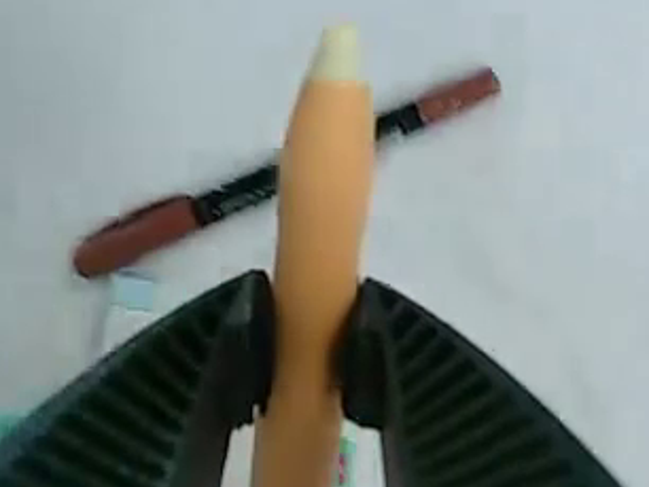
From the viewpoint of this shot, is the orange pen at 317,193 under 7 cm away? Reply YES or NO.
NO
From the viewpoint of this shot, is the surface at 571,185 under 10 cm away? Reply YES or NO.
NO
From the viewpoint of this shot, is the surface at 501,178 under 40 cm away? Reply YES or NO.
YES
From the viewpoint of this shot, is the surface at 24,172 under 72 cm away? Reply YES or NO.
YES
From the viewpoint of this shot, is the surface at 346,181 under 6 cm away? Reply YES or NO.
NO
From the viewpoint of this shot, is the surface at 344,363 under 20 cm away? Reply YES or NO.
YES
